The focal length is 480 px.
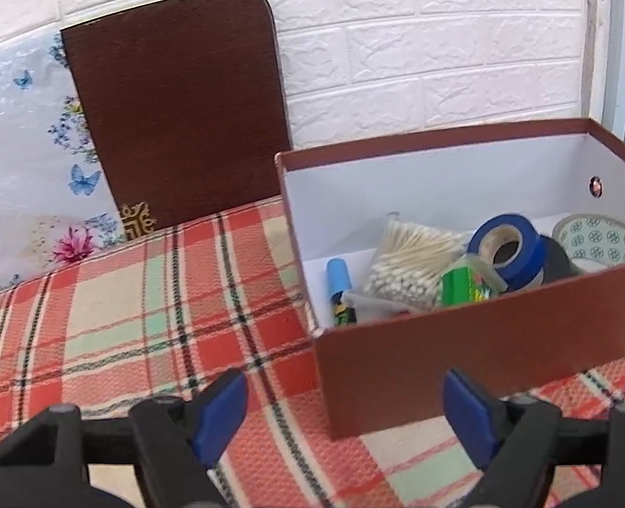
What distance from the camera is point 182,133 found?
0.471 meters

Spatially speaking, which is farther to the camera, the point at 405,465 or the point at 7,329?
the point at 7,329

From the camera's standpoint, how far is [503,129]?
363 millimetres

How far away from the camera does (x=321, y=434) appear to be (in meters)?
0.280

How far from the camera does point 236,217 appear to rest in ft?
1.604

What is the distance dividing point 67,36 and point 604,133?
502mm

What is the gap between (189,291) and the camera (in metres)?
0.409

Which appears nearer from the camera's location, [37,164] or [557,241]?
[557,241]

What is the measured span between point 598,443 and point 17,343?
453 millimetres

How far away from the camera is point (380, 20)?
495mm

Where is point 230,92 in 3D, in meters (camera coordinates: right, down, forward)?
(-0.085, -0.165, 0.467)

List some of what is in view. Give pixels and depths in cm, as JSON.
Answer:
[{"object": "brown board", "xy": [178, 109], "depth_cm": 45.7}, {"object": "brown open box", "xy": [515, 352], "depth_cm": 24.6}, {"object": "blue tape roll", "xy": [507, 243], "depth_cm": 33.3}, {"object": "green pack", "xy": [461, 288], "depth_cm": 27.1}, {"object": "patterned tape roll", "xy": [602, 240], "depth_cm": 35.2}, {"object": "blue marker", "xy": [341, 290], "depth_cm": 36.2}]

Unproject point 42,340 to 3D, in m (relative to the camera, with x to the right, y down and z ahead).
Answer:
(-0.247, 0.076, 0.379)

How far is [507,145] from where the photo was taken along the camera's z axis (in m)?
0.371

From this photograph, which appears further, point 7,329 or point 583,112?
point 583,112

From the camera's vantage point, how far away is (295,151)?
34.7cm

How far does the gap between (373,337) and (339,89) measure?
1.263ft

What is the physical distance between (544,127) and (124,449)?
0.396m
